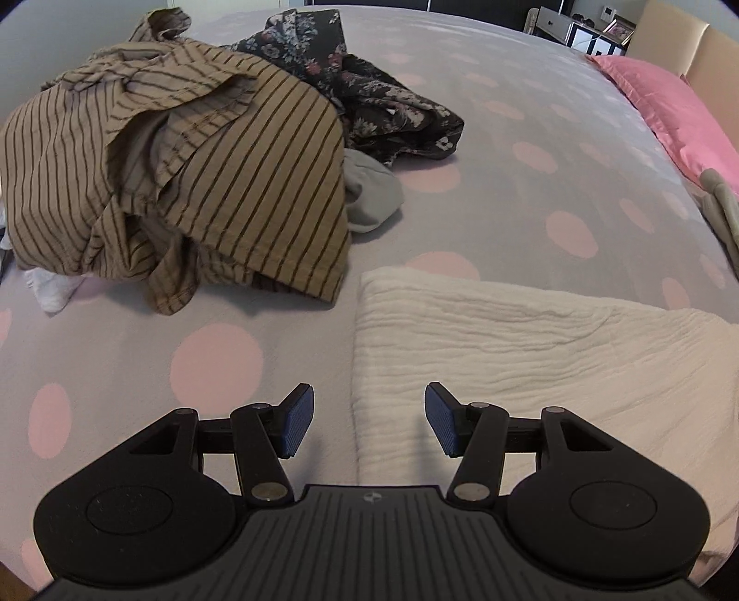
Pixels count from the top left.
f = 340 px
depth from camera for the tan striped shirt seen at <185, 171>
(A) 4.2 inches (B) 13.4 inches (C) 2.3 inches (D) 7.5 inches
(D) 7.5 inches

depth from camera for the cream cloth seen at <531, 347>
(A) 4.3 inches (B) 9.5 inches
(B) 9.5 inches

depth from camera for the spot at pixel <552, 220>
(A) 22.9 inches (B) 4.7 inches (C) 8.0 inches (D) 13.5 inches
(D) 13.5 inches

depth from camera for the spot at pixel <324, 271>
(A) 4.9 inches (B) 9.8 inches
(B) 9.8 inches

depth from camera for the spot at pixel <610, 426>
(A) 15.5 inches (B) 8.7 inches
(B) 8.7 inches

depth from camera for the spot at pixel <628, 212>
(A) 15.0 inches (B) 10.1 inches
(A) 15.0 inches

